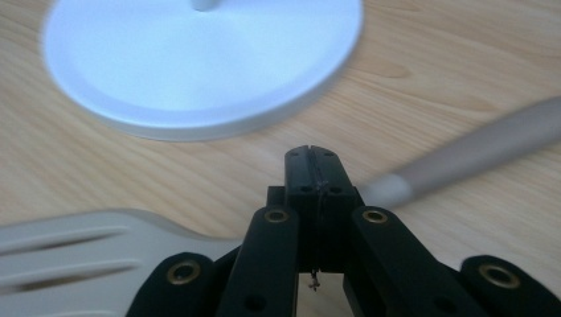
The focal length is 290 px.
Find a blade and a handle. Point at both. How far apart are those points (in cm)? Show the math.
Blade: pixel (80, 248), depth ≈ 10.9 cm
Handle: pixel (476, 155), depth ≈ 14.7 cm
Gap in the image plane ≈ 18.2 cm
Depth gap = 14.7 - 10.9 = 3.8 cm
Straight-line distance = √(gap in the image plane² + depth gap²) = √(18.2² + 3.8²) = 18.6 cm
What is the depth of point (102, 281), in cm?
9.9
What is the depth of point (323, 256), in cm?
8.0
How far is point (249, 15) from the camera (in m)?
0.192
